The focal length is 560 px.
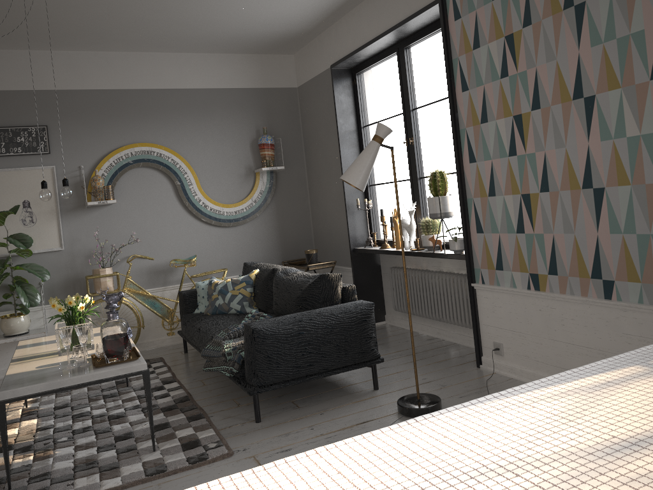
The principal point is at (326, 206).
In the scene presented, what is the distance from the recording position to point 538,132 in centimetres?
333

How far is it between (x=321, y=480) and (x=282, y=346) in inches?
95.5

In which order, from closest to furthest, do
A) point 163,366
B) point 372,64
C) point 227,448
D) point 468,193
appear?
1. point 227,448
2. point 468,193
3. point 163,366
4. point 372,64

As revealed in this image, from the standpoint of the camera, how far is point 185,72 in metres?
5.94

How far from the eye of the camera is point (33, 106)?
17.5ft

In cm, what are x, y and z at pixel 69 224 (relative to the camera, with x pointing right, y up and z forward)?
(-247, -17, 541)

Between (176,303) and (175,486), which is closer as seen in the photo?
(175,486)

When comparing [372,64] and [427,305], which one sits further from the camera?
[372,64]

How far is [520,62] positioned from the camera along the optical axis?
340 centimetres

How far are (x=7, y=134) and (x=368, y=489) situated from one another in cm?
535

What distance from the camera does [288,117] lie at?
641 cm

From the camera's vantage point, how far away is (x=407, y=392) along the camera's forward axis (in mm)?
3624

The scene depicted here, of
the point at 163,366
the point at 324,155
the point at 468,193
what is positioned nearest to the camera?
the point at 468,193

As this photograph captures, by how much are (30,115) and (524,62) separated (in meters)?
4.41

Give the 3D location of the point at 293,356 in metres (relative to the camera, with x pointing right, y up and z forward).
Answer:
(-0.20, -0.91, 3.40)

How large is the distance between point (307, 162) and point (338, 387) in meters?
3.11

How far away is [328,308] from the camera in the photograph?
3.64m

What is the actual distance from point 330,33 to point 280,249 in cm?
237

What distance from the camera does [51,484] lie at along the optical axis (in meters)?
2.79

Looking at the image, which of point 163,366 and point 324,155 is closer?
point 163,366

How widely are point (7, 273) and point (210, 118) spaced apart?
95.9 inches

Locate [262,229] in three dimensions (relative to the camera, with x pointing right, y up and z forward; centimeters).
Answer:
(-71, -25, 623)

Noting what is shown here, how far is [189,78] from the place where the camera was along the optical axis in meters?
5.96
